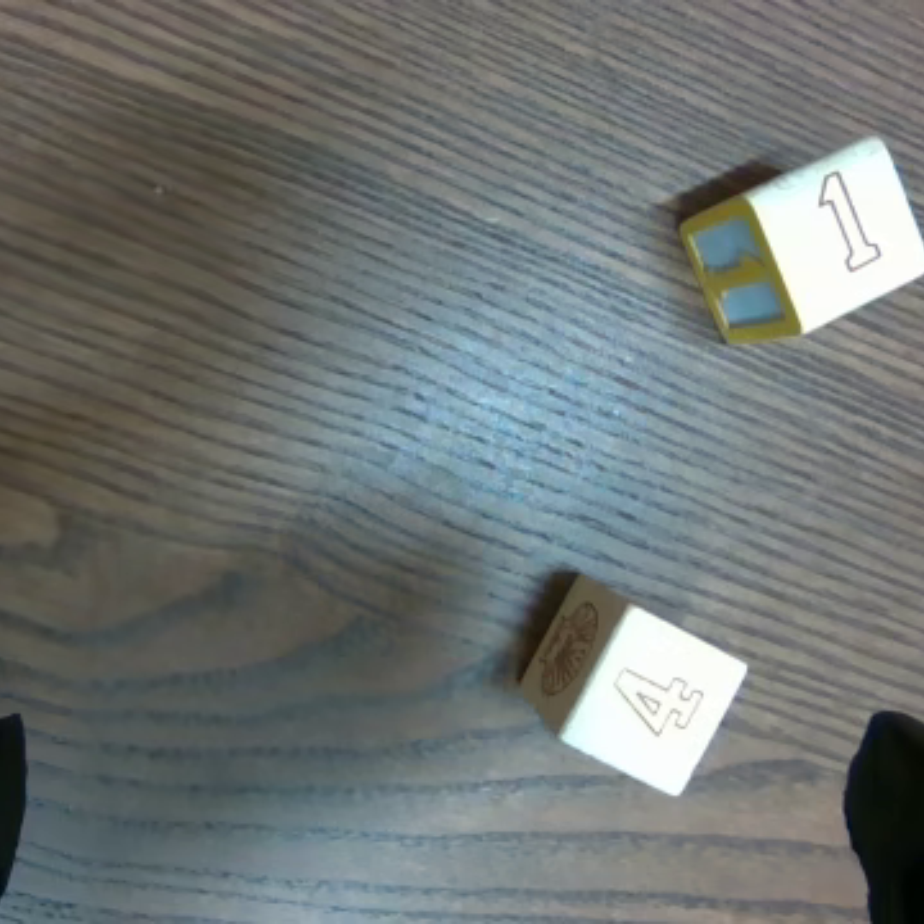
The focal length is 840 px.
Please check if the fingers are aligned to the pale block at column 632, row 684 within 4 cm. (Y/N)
N
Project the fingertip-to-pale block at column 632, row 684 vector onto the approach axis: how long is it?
5.7 cm
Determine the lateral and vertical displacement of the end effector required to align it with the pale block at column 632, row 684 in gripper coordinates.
4.5 cm to the right / 3.8 cm down
